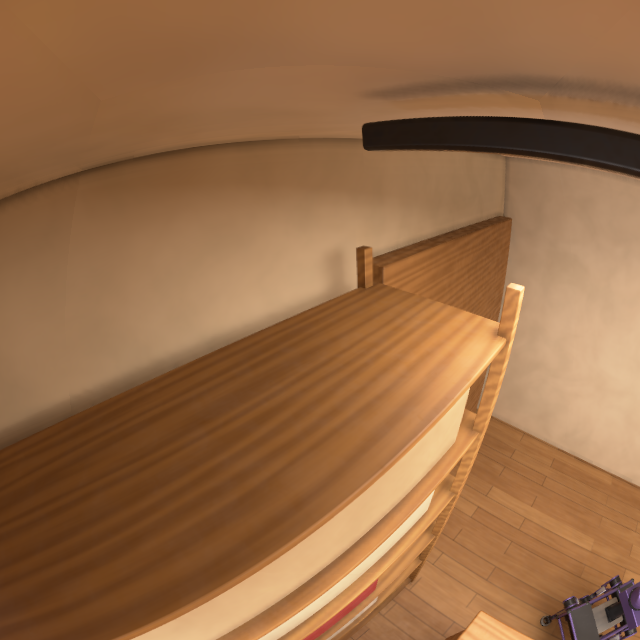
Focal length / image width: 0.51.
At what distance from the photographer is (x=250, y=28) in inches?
5.29

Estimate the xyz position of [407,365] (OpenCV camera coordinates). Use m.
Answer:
(0.207, 0.108, 0.742)

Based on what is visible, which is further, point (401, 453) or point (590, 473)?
point (590, 473)

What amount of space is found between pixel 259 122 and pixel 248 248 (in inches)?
19.65

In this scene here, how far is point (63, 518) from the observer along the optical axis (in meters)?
0.373

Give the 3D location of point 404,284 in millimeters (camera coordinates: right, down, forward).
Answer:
(383, -161, 1429)

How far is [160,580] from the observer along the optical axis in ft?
1.030

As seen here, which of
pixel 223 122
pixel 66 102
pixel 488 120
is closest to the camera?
pixel 66 102

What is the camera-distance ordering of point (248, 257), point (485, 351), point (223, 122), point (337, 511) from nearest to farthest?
point (337, 511) < point (223, 122) < point (485, 351) < point (248, 257)

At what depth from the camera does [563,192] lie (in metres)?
1.929

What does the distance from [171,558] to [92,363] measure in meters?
0.629

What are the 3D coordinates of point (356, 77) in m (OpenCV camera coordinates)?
(0.038, -0.250, 0.268)

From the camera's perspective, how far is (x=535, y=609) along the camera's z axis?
1310 millimetres

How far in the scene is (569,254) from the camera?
207.7 cm

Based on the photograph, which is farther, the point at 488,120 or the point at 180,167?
the point at 180,167

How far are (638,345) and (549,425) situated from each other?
4.240 ft

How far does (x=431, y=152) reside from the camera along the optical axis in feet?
4.837

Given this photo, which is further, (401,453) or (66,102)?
(401,453)

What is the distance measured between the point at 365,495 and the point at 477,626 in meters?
1.349

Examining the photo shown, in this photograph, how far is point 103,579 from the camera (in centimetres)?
29.4

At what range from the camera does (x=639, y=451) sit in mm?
1840

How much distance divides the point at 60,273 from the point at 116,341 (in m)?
0.253

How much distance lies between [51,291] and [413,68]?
88.2 centimetres
